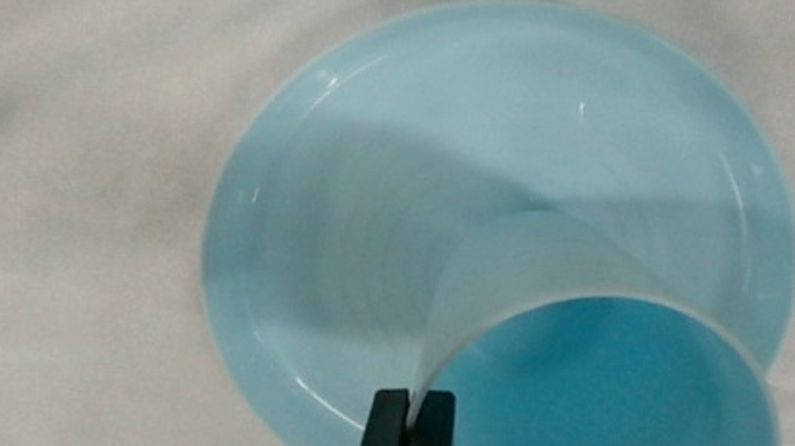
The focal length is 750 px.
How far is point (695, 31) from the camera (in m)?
0.220
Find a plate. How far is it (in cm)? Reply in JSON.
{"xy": [359, 212], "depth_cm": 23.9}
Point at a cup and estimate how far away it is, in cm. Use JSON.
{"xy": [607, 410], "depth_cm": 21.3}
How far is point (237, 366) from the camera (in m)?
0.264
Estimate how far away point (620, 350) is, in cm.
22.6
